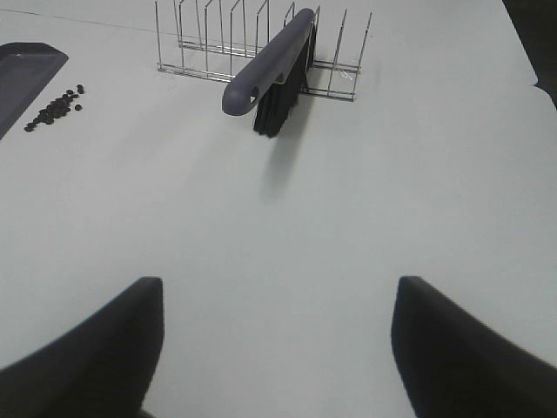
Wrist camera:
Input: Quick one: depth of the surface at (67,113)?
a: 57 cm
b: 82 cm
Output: a
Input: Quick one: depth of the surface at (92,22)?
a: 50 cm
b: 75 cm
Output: b
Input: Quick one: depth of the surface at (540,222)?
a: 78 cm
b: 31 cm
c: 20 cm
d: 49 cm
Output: d
